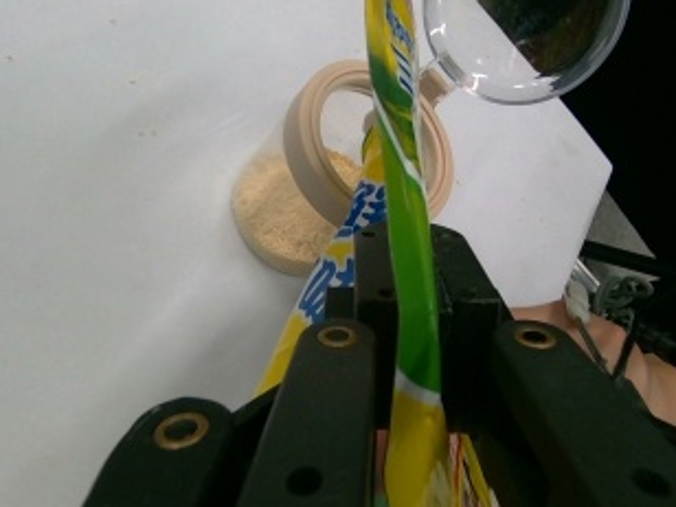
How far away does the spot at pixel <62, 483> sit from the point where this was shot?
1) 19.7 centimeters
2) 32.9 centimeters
1
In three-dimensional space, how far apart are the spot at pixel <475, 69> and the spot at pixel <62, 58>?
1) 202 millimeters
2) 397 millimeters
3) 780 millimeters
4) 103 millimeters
1
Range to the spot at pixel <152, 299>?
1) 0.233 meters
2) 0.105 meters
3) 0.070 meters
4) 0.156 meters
1
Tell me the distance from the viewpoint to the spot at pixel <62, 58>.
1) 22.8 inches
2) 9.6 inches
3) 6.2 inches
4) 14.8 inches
2
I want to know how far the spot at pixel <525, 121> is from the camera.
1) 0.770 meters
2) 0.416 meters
2
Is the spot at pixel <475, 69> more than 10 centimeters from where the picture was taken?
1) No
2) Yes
2
